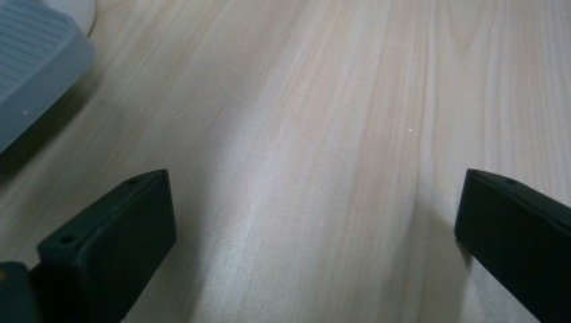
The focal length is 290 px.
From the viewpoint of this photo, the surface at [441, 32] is 14 cm away.
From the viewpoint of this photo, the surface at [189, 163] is 11 cm away.
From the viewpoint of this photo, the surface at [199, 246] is 9 cm away.
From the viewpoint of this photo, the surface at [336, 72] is 13 cm away.
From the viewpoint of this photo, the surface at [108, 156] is 11 cm away.
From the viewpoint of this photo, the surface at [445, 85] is 12 cm away.
